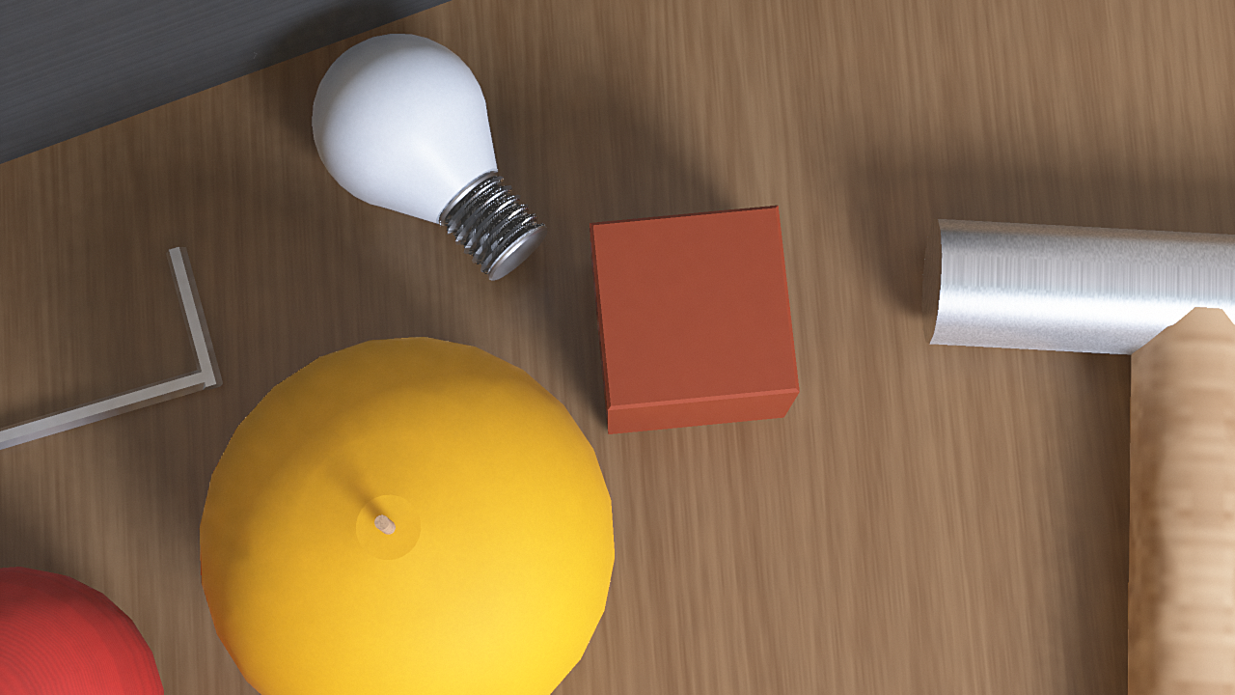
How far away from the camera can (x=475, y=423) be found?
0.364 meters

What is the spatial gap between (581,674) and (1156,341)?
0.455 feet

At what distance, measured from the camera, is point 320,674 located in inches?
14.18

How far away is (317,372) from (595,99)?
0.105 metres

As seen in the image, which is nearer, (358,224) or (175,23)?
(175,23)

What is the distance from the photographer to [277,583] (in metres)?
0.358

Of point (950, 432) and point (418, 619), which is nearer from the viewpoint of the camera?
point (418, 619)

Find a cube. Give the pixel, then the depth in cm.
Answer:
(693, 319), 39.8 cm

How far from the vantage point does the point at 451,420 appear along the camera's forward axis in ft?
1.192

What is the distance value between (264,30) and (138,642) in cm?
13.0

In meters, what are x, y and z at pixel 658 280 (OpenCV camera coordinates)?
(0.008, -0.013, 0.399)

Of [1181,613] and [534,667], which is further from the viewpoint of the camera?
[1181,613]

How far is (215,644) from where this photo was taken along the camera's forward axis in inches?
16.71

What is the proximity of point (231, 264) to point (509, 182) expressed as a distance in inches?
2.50

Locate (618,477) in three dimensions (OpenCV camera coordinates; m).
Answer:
(0.000, 0.028, 0.431)

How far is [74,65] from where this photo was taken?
406mm

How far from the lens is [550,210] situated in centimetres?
44.1

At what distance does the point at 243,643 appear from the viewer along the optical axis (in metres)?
0.368
